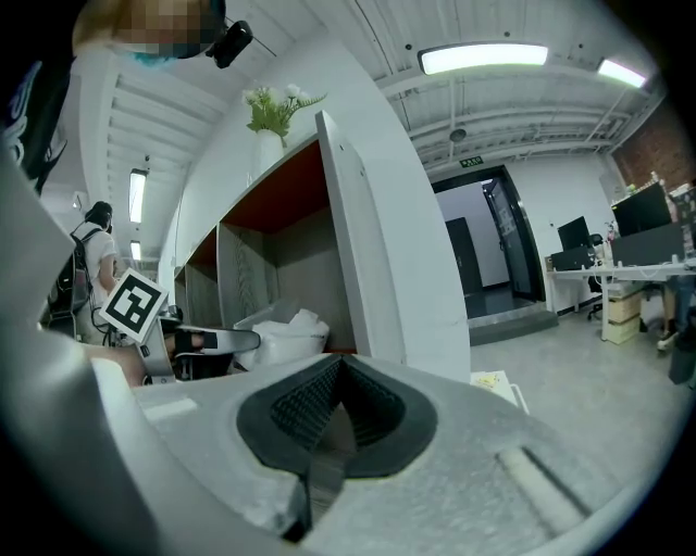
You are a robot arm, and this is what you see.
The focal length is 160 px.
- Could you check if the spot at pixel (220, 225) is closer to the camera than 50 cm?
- yes
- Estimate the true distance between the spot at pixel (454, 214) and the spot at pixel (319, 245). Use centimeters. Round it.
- 357 cm
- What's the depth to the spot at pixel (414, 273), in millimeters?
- 223 mm
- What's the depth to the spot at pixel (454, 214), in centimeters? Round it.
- 285 cm
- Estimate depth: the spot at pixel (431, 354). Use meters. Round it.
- 0.21 m
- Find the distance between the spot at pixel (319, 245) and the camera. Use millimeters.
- 300 mm
